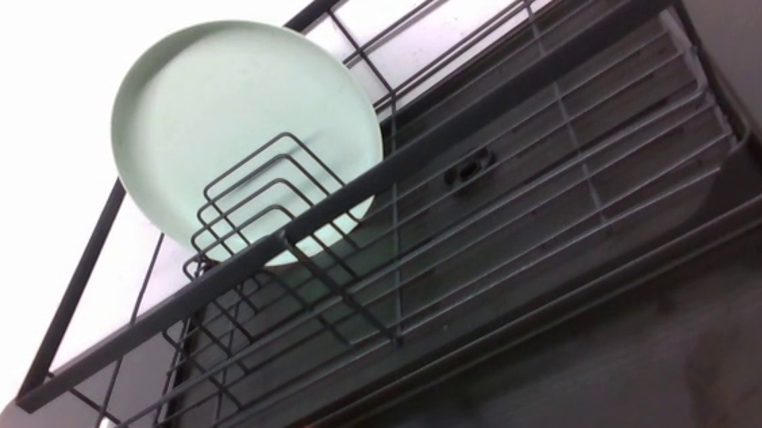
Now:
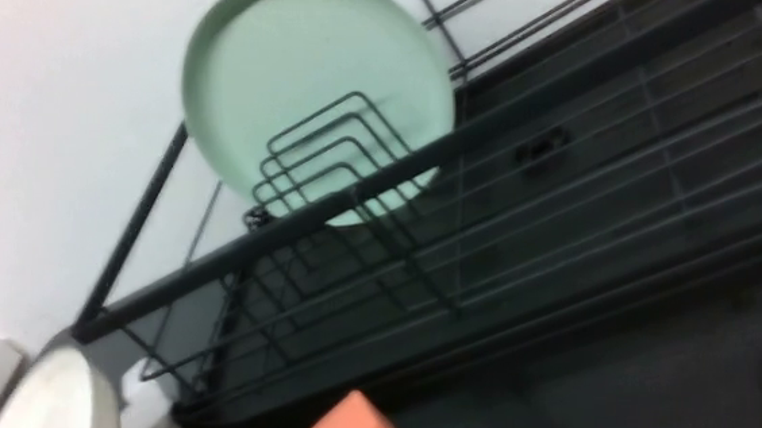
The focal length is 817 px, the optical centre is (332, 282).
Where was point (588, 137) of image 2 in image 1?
[512, 156]
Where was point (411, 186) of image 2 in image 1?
[347, 220]
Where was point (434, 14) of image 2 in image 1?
[357, 48]
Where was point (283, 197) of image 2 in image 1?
[223, 242]
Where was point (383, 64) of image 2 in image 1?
[308, 103]
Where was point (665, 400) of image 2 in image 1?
[601, 409]
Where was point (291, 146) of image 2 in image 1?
[226, 191]
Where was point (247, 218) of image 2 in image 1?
[190, 266]
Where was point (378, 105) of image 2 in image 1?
[308, 144]
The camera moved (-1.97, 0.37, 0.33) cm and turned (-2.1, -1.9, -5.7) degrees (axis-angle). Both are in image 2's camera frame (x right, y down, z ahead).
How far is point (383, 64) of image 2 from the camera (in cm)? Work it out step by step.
Same point in image 1: (308, 103)
Lens distortion: small
Corrected for the turn = (308, 103) rotated by (2.1, 1.9, 5.7) degrees = (355, 71)
Shift in x = 355 - 383 = -28 px
Pixels from centre = 355 - 332 = 23 px
Depth = (focal length * move right - pixels from centre * move ahead) / shift = (817 * (-1.97) - 23 * 0.33) / (-28) = (-1609.49 - 7.59) / (-28) = -1617.08 / (-28) = 57.8 cm
